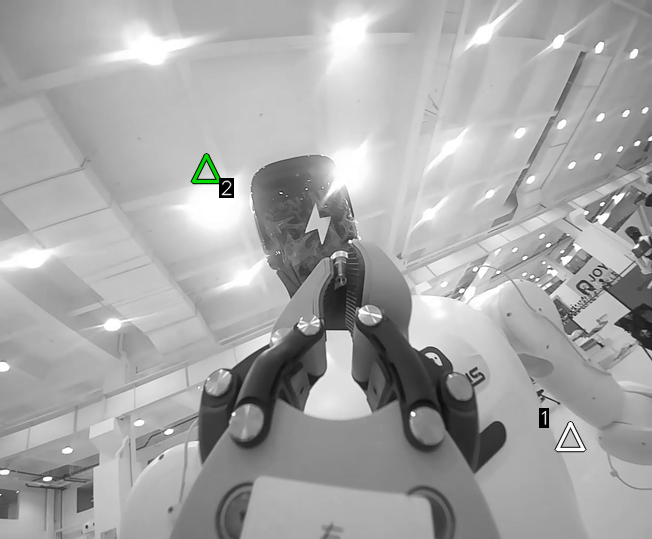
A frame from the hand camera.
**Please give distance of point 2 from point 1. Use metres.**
5.08

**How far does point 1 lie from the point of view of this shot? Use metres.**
2.36

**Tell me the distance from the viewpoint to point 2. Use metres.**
2.92

